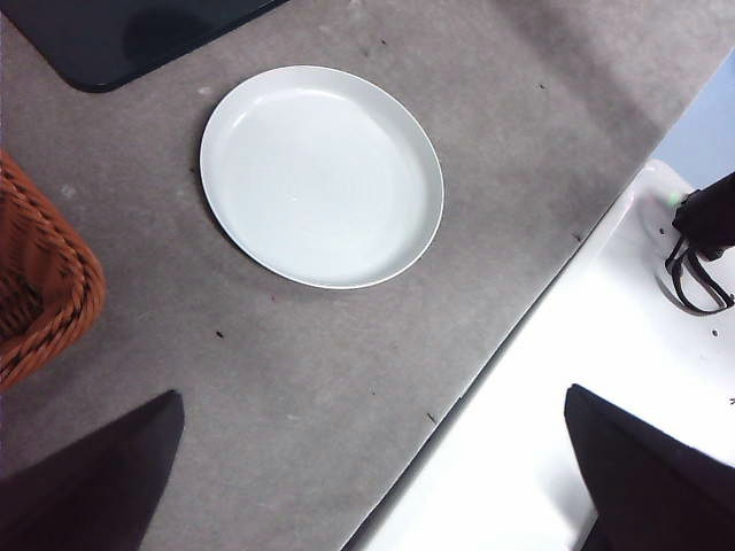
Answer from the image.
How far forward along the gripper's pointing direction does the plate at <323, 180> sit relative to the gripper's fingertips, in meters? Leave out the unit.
0.302
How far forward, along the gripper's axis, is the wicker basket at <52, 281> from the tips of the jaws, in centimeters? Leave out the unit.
16.6
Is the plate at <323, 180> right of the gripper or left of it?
left
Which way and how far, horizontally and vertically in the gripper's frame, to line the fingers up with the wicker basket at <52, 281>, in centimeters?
left: 18.0, down: 3.4
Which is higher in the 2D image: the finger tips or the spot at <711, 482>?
the finger tips
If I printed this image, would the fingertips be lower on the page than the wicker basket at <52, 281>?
yes
